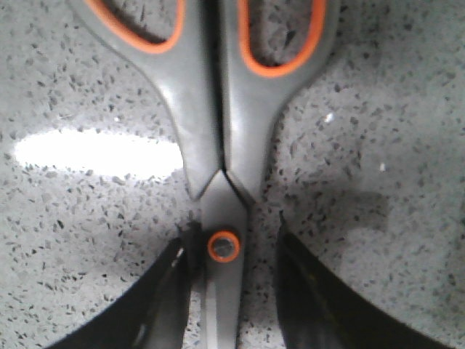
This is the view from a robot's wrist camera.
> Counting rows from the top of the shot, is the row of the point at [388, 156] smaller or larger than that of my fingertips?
smaller
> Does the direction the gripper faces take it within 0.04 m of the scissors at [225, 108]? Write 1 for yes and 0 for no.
0
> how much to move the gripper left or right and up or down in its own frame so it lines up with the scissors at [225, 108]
left by 0.003 m, up by 0.050 m
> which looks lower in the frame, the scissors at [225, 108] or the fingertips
the fingertips
